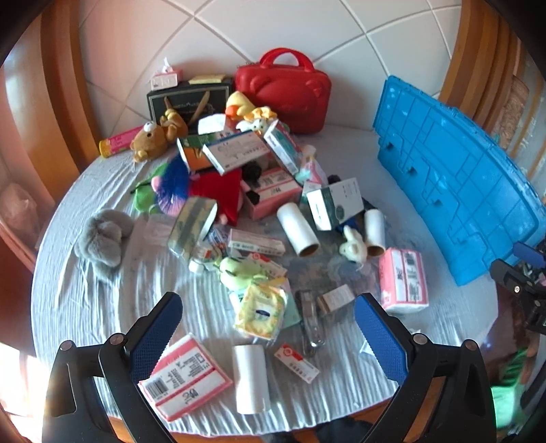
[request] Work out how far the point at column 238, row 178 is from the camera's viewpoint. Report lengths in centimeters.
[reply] It's 37.7 centimeters away.
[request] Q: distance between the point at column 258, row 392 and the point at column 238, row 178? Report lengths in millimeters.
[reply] I get 352 millimeters.
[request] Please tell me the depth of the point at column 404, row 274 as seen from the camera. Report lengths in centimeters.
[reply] Roughly 32.5 centimeters.
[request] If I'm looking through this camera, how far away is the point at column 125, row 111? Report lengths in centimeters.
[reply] Depth: 58.9 centimeters.
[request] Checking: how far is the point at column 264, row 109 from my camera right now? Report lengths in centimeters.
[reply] I'd estimate 44.3 centimeters.
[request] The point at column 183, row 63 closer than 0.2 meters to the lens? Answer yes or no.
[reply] No
